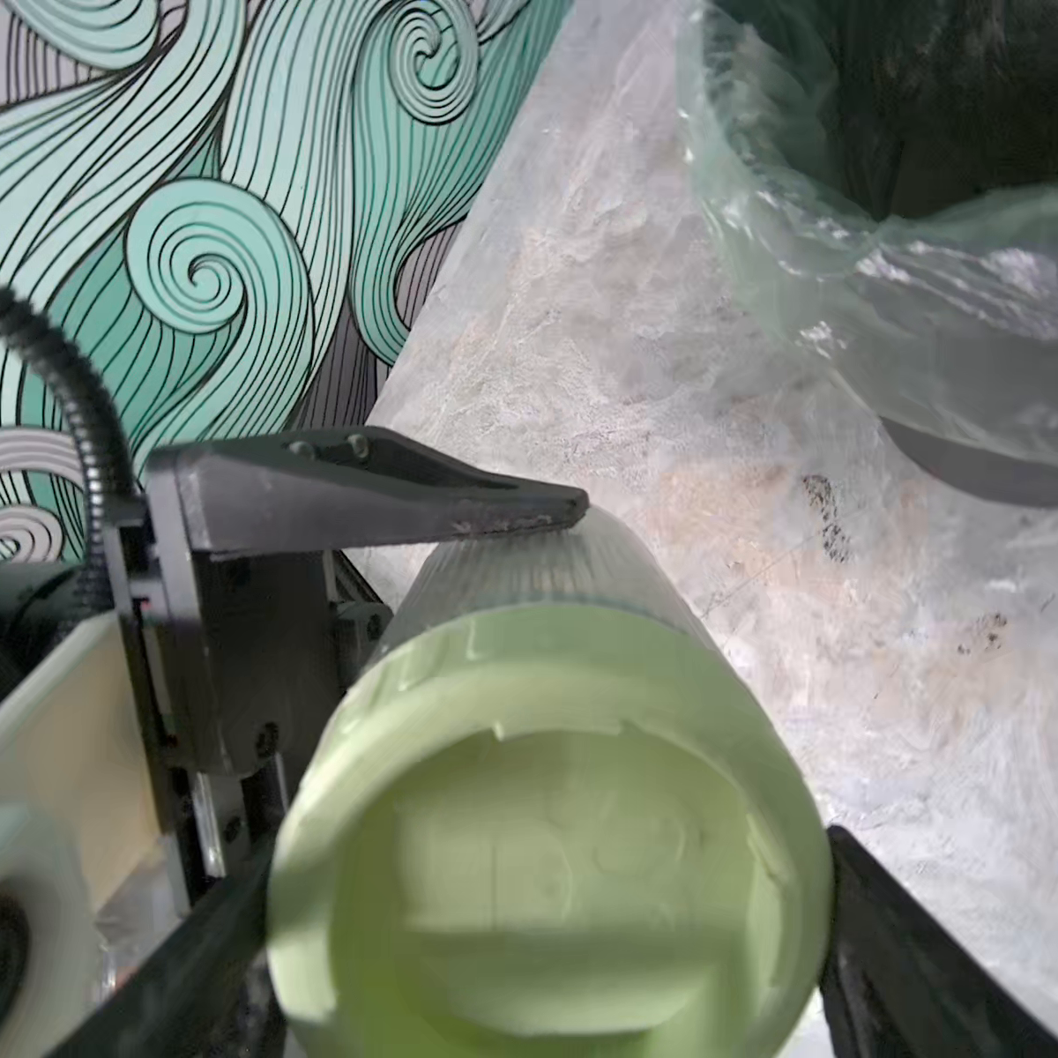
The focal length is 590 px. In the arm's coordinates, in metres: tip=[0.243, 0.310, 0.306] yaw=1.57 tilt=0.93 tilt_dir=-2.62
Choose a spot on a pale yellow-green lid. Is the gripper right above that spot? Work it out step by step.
Pale yellow-green lid: pixel (554, 868)
Where the gripper would land: (553, 861)
Gap right in the picture ≈ 0.007 m
Gap up in the picture ≈ 0.002 m
Picture right, in the arm's axes = (cos(yaw), sin(yaw)) = (cos(1.57), sin(1.57)) = (0.001, 1.000)
Picture up, in the arm's axes = (-sin(yaw), cos(yaw)) = (-1.000, 0.001)
Move = gap right · picture right + gap up · picture up = 0.007 · (0.001, 1.000) + 0.002 · (-1.000, 0.001) = (-0.002, 0.007) m
New position = tip + move = (0.243, 0.310) + (-0.002, 0.007) = (0.241, 0.317) m
Distance to move = √((-0.002)² + 0.007²) = 0.007 m
Lined up (within 0.02 m)? 0.007 < 0.02, so yes
